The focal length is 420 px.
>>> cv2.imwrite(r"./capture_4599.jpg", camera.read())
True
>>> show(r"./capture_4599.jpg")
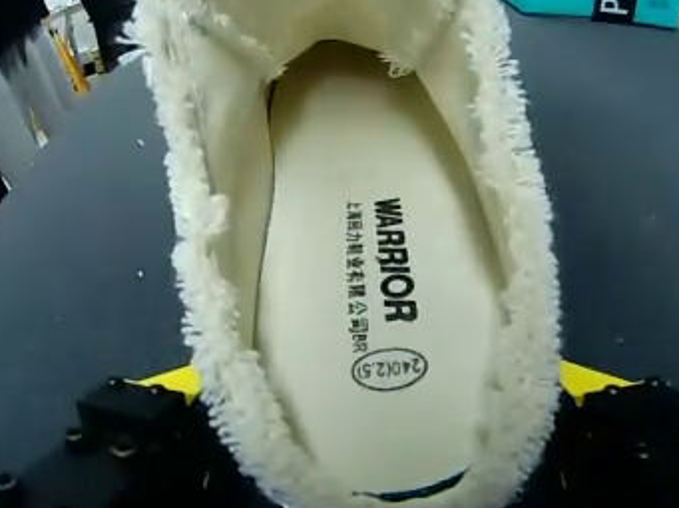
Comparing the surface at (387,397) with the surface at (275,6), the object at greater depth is the surface at (275,6).
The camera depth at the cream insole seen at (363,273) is 0.111 metres.
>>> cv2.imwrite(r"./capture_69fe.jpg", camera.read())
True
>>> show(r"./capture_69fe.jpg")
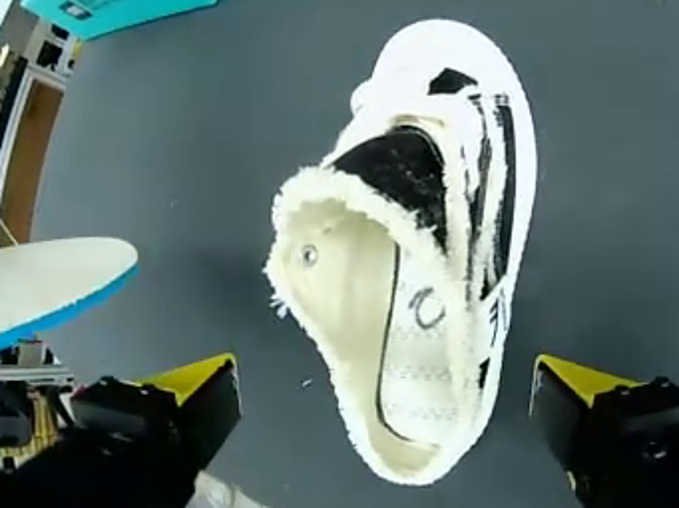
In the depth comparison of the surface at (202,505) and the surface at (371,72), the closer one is the surface at (371,72).
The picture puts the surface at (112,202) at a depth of 0.417 metres.
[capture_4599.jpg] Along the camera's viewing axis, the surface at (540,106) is 0.214 metres out.
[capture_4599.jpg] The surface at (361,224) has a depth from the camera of 0.122 metres.
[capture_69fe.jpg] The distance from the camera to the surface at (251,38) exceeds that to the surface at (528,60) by 0.115 metres.
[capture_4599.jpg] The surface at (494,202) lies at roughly 0.080 metres from the camera.
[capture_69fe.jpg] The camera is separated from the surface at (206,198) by 0.343 metres.
